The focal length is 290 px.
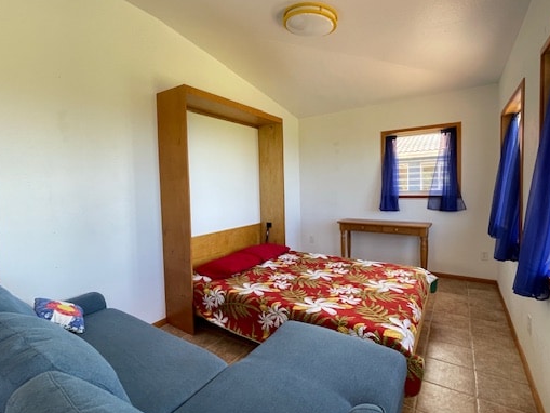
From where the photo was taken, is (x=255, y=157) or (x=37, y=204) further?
(x=255, y=157)

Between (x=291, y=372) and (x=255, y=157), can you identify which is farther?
(x=255, y=157)

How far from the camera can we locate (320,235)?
15.5 ft

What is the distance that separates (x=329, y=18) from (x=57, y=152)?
86.7 inches

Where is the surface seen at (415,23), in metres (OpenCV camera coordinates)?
(1.08, -1.41, 2.22)

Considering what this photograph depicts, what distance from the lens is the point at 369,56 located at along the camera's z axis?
9.23 feet

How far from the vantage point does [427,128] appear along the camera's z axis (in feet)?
12.5

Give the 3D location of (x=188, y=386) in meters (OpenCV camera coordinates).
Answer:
(-0.38, 0.78, 1.28)

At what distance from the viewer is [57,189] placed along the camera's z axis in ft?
6.63

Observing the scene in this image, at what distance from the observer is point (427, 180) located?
3.93 metres

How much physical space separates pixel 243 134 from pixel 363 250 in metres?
2.44

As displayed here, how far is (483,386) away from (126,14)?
3.76m

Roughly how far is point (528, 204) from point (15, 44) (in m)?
3.20

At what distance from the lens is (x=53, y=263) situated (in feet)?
6.62

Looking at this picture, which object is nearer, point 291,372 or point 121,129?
point 291,372

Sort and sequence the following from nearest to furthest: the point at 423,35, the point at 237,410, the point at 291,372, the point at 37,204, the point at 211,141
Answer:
the point at 237,410
the point at 291,372
the point at 37,204
the point at 423,35
the point at 211,141

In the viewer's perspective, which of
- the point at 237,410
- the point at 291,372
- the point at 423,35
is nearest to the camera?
the point at 237,410

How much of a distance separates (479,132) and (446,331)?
2410 millimetres

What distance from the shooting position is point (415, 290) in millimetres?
2354

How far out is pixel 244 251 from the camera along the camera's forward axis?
3.31m

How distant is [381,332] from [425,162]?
291cm

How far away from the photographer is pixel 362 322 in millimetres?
1832

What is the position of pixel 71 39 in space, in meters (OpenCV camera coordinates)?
(-1.48, -1.22, 2.05)
